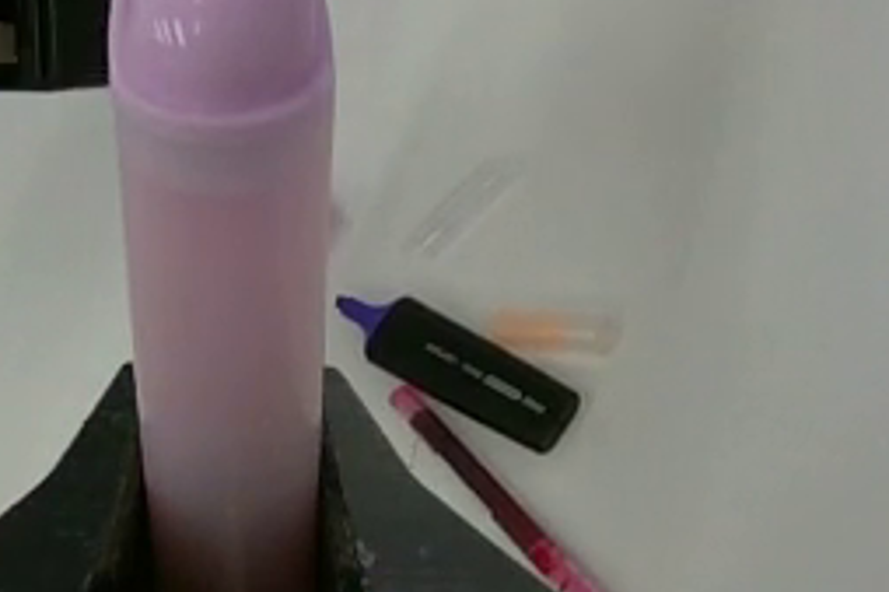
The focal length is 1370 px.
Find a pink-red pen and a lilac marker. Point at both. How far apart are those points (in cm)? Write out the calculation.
Pink-red pen: at (470, 464), depth ≈ 44.5 cm
Lilac marker: at (222, 36), depth ≈ 8.2 cm
Offset across the image ≈ 11.8 cm
Depth offset = 44.5 − 8.2 = 36.3 cm
Distance = √(offset across the image² + depth offset²) = √(11.8² + 36.3²) = 38.2 cm
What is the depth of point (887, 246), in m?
0.429
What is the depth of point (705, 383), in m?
0.431
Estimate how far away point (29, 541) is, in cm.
9.7
